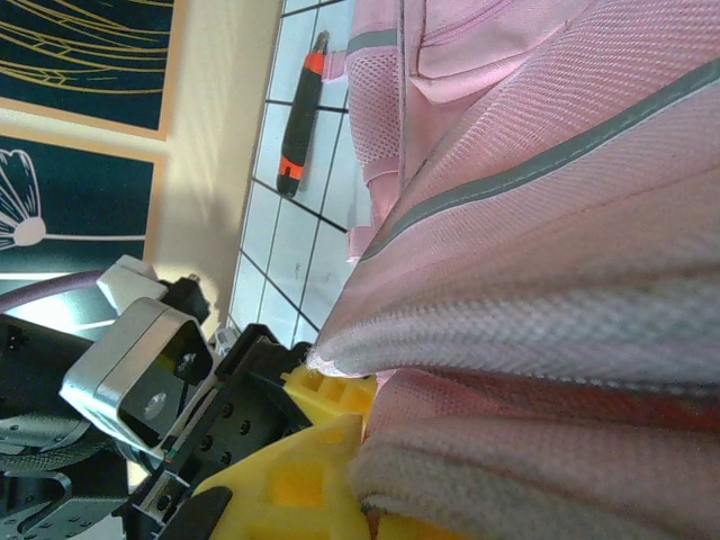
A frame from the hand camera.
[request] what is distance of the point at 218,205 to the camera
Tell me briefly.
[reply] Roughly 0.67 metres.
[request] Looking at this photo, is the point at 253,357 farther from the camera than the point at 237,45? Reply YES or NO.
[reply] NO.
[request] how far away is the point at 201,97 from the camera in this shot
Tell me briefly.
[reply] It's 0.60 metres away.
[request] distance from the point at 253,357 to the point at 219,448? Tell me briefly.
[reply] That's roughly 0.04 metres.
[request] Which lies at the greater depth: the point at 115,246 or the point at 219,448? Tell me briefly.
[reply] The point at 115,246 sits farther back.
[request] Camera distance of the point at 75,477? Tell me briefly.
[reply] Looks like 0.24 metres.
